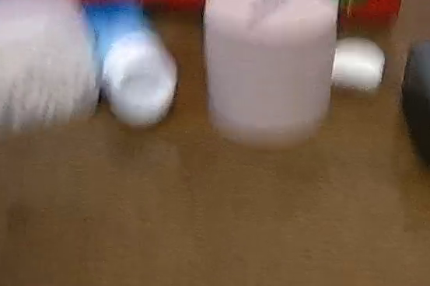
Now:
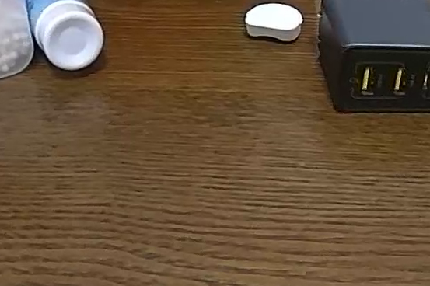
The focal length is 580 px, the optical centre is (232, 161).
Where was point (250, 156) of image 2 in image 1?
[338, 219]
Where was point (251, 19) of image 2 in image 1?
[330, 61]
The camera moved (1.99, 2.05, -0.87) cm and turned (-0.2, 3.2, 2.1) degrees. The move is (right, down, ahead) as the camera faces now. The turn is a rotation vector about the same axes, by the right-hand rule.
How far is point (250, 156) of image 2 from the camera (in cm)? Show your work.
In image 1: (338, 219)
Lens distortion: small
Corrected for the turn = (338, 219) rotated by (0.2, -3.2, -2.1) degrees = (307, 213)
Shift in x = 307 − 250 = 57 px
Pixels from centre = 307 − 232 = 75 px
Depth = (focal length × move right − pixels from centre × move ahead) ÷ shift = (580 × 1.99 − 75 × (-0.87)) ÷ 57 = (1154.2 − (-65.25)) ÷ 57 = 1219.45 ÷ 57 = 21.4 cm
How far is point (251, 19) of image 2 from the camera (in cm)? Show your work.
In image 1: (330, 61)
Lens distortion: small
Corrected for the turn = (330, 61) rotated by (0.2, -3.2, -2.1) degrees = (293, 57)
Shift in x = 293 − 251 = 42 px
Pixels from centre = 293 − 232 = 61 px
Depth = (focal length × move right − pixels from centre × move ahead) ÷ shift = (580 × 1.99 − 61 × (-0.87)) ÷ 42 = (1154.2 − (-53.07)) ÷ 42 = 1207.27 ÷ 42 = 28.7 cm
